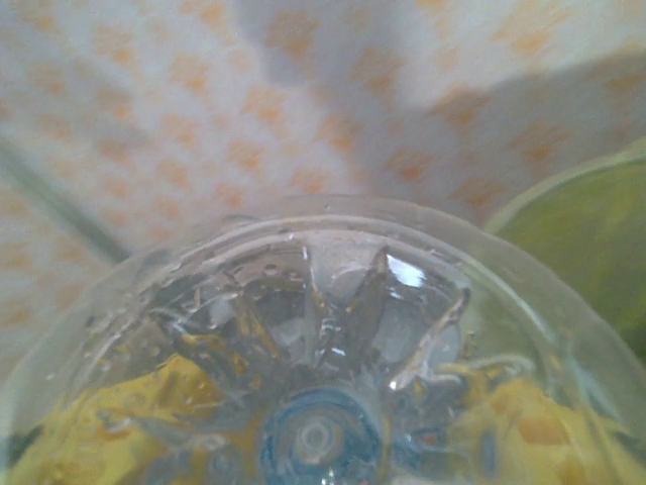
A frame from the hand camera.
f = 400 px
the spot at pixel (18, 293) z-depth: 0.677m
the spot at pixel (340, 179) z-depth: 0.533m
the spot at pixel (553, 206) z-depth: 0.305m
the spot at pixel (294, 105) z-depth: 0.463m
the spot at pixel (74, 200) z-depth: 0.745m
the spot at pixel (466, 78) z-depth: 0.389m
